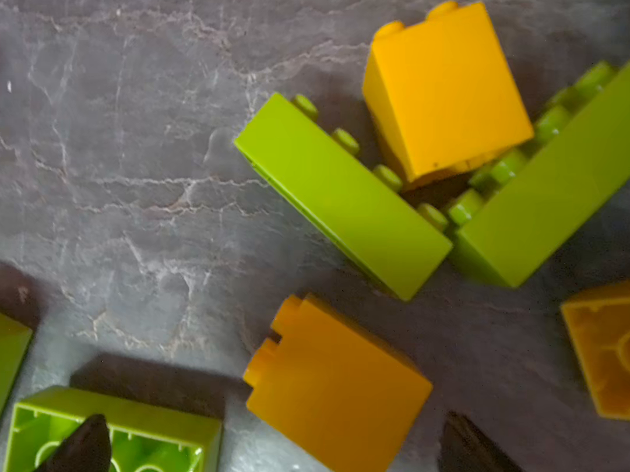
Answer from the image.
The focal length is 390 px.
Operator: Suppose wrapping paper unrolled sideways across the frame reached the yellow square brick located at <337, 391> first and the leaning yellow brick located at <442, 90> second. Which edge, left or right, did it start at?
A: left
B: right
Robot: A
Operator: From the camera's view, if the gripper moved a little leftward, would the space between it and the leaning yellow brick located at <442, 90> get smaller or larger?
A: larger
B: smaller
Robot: A
